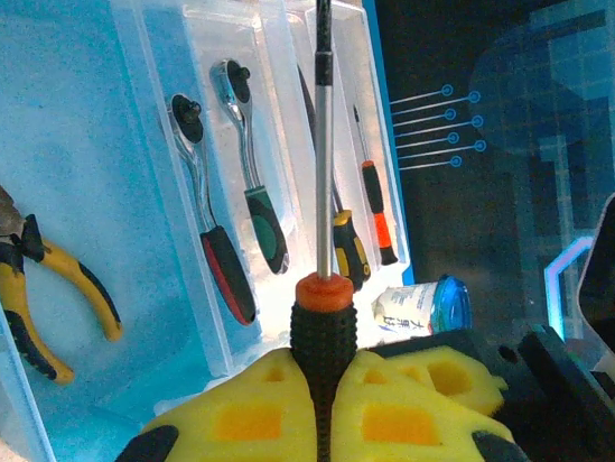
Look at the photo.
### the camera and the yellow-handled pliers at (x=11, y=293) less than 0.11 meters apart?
No

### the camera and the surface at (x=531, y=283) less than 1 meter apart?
Yes

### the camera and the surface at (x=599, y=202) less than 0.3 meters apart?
No

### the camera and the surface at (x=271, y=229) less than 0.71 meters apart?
Yes

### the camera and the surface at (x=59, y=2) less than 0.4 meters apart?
Yes

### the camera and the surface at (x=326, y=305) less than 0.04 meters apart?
No

